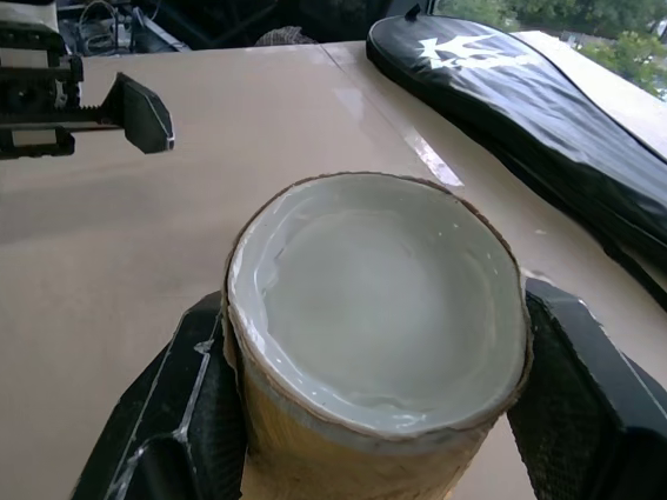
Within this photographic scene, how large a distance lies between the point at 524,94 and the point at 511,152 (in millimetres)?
96

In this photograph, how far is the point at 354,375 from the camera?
68 millimetres

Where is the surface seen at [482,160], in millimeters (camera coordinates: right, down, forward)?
(143, -86, 444)

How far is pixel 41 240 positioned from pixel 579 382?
337mm

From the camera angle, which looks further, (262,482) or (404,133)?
(404,133)

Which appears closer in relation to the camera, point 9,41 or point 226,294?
point 226,294

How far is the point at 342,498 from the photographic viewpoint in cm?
7.5

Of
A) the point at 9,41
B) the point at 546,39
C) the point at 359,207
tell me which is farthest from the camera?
the point at 546,39

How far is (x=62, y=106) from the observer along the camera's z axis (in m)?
0.240

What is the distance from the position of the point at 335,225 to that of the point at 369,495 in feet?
0.144

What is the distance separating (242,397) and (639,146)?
496 millimetres

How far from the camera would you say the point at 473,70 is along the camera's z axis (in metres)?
0.529

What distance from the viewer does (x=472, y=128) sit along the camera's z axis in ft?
1.550

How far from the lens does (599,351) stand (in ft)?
0.215

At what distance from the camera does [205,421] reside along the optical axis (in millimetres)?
61

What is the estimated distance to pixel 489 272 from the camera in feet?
0.250

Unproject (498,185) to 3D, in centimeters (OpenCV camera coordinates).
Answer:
(14.8, -5.8, 41.7)

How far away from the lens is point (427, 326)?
7.3 centimetres

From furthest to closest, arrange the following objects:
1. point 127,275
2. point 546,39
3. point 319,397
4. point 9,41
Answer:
point 546,39, point 127,275, point 9,41, point 319,397

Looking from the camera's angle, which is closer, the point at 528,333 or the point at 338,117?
the point at 528,333

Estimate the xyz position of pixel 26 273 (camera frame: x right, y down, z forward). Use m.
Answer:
(-0.194, 0.015, 0.289)

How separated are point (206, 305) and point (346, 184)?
3.3cm

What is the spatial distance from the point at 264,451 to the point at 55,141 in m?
0.244
